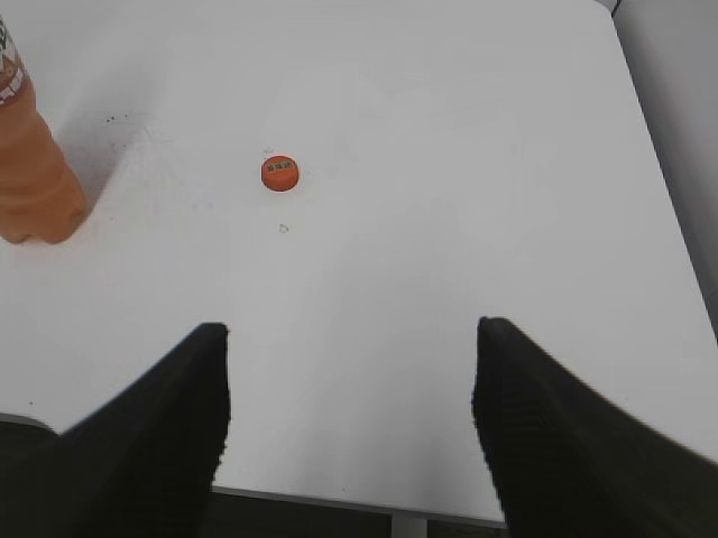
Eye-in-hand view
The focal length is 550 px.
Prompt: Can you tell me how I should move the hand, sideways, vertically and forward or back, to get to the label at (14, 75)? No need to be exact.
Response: 18 centimeters left, 3 centimeters up, 21 centimeters forward.

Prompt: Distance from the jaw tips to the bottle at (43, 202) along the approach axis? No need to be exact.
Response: Approximately 25 centimeters.

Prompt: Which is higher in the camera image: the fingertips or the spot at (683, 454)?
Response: The fingertips.

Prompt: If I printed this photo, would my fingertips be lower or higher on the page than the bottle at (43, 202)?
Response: Lower.

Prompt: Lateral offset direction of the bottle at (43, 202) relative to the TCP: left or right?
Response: Left.

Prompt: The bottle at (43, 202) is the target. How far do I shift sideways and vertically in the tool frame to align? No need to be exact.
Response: 20 centimeters left, 5 centimeters down.

